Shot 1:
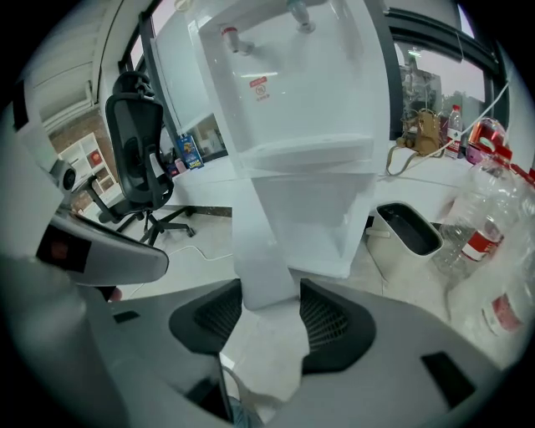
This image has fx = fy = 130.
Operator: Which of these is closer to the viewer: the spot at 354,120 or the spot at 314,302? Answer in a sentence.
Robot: The nearer one is the spot at 314,302.
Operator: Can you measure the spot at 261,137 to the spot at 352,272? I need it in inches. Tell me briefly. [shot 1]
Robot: Around 21.1 inches, point to point.
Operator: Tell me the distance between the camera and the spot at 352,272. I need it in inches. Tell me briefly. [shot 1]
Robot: Maybe 16.4 inches.
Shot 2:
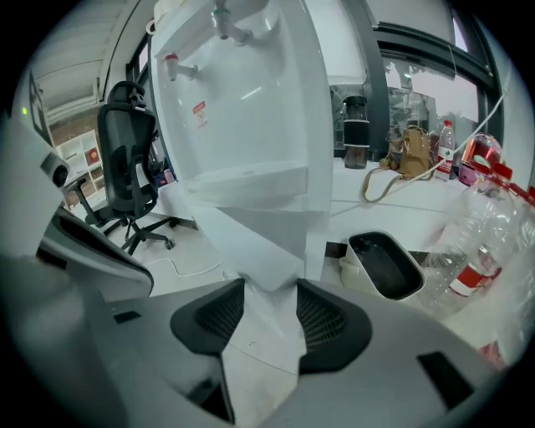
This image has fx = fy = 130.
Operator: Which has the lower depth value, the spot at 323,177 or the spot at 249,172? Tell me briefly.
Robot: The spot at 323,177, I think.
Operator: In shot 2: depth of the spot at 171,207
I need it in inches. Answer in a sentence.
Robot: It's about 39.0 inches away.
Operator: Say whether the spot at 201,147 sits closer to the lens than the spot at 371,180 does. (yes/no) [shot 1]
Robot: No.
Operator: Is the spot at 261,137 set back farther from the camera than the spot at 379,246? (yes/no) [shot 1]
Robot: No.
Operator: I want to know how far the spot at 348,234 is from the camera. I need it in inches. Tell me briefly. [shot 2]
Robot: Estimated at 18.4 inches.
